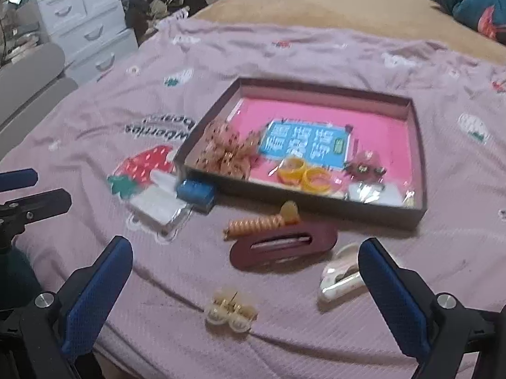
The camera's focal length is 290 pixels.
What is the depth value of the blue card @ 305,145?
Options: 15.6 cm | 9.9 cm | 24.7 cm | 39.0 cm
39.0 cm
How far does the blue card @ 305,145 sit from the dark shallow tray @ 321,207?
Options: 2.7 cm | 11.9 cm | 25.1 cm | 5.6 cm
11.9 cm
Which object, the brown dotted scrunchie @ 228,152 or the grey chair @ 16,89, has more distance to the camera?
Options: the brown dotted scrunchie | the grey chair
the grey chair
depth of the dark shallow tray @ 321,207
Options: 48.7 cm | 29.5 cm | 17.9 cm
29.5 cm
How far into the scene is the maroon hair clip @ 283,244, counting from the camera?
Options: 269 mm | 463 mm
269 mm
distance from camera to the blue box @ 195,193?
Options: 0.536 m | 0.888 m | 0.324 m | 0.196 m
0.324 m
